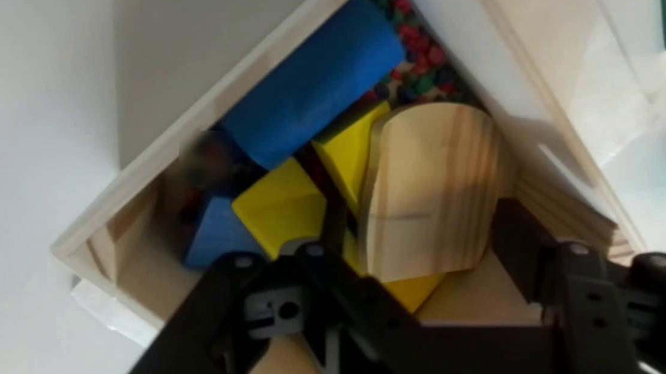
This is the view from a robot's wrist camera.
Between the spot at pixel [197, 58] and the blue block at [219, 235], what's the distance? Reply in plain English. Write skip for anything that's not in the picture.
Between the spot at pixel [197, 58] and the blue block at [219, 235], the distance is 6.6 centimeters.
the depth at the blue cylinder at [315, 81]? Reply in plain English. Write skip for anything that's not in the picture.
The blue cylinder at [315, 81] sits 13.9 centimeters from the camera.
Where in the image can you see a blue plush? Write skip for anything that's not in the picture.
skip
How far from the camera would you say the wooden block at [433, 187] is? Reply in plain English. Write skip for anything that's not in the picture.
The camera is separated from the wooden block at [433, 187] by 16.6 centimeters.
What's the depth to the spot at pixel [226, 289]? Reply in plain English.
The estimated depth of the spot at pixel [226, 289] from the camera is 10.5 centimeters.
